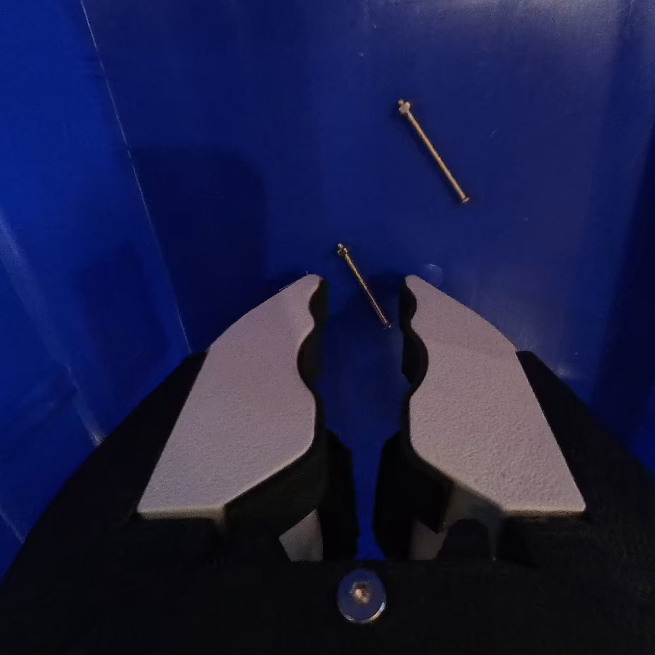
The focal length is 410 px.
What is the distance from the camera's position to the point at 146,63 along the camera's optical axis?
11.7 cm

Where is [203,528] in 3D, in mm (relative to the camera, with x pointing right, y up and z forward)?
(-18, -29, 64)

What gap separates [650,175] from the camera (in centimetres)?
11.6

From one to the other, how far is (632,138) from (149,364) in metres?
0.168

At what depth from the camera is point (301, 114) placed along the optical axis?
0.391 feet

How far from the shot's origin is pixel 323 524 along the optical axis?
0.695 feet

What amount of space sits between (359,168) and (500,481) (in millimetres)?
97

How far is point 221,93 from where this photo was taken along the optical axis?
0.119 meters

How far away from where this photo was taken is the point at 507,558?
63mm

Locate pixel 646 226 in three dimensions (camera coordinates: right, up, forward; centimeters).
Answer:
(10.5, 3.3, 12.4)

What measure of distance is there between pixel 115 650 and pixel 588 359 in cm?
16.3

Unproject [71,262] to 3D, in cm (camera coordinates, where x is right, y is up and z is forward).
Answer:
(-6.4, 1.7, 11.1)

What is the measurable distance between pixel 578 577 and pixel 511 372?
0.133 ft

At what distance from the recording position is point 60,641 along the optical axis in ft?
0.176

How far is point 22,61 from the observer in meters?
0.097

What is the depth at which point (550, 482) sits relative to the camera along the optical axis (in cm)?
6.4

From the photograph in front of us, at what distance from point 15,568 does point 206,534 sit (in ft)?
0.081
